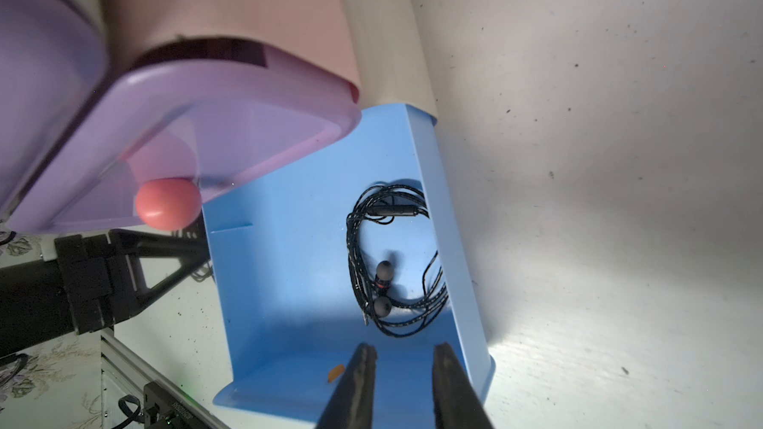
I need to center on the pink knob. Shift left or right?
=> Left.
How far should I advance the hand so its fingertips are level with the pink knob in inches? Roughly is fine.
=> 2 in.
